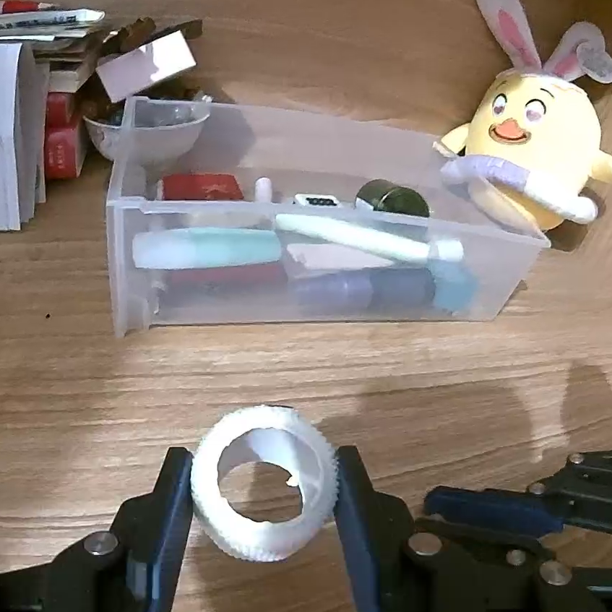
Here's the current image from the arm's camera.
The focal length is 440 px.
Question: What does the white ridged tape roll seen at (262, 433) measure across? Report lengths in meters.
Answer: Something like 0.037 m.

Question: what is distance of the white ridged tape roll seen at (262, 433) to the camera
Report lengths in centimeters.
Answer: 11.4 cm from the camera.

